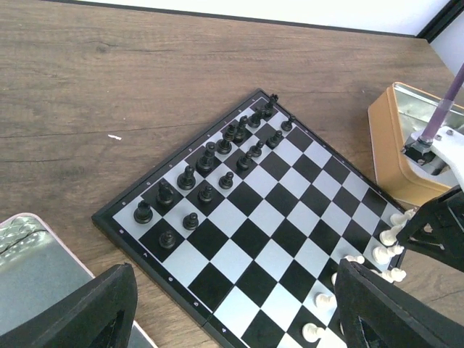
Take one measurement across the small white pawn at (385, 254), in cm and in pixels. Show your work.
True size ≈ 3.2 cm
Endpoints: (372, 255), (401, 253)
Size in the image = √((401 - 372)² + (255 - 253)²) = 29 px
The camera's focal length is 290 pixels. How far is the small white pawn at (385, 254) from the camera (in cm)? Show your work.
Depth = focal length × true size / size in the image = 290 × 3.2 / 29 = 32.0 cm
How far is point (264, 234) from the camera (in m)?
0.303
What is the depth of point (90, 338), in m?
0.076
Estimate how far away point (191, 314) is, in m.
0.249
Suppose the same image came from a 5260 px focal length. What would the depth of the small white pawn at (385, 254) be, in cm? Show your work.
Depth = focal length × true size / size in the image = 5260 × 3.2 / 29 = 580.4 cm
